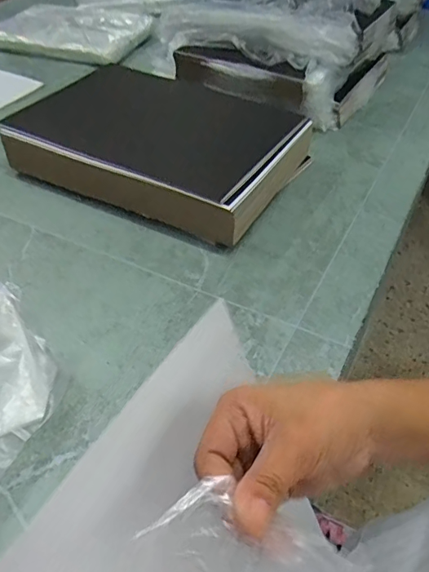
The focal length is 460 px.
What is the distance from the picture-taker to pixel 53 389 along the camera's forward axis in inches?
17.91

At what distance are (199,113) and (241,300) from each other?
47.9cm

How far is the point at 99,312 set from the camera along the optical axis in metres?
0.520

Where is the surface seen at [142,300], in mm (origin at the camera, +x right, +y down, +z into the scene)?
(-81, 17, 531)

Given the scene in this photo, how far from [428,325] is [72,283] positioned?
1.408 m

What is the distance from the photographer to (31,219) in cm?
64.8

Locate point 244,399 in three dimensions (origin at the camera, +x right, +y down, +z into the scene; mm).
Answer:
(16, 59, 237)

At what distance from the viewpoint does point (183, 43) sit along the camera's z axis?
85.7 cm

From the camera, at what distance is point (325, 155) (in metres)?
0.733

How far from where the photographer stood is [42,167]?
0.680 meters

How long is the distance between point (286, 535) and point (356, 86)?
78.8 centimetres

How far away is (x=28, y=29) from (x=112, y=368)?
958 mm

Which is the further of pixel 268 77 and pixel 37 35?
pixel 37 35

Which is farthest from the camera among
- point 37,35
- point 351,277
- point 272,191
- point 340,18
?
point 37,35

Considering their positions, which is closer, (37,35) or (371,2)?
(371,2)

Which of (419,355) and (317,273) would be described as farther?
(419,355)

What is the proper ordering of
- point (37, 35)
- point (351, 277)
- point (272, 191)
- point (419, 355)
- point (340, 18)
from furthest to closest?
1. point (419, 355)
2. point (37, 35)
3. point (340, 18)
4. point (272, 191)
5. point (351, 277)

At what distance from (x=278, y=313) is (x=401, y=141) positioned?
1.487 feet

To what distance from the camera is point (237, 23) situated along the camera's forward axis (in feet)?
2.703

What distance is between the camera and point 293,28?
76.5 cm

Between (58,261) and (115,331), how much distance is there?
142mm

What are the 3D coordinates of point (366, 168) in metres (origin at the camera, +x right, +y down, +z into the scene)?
(0.240, -0.184, 0.714)

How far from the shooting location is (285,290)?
0.537m
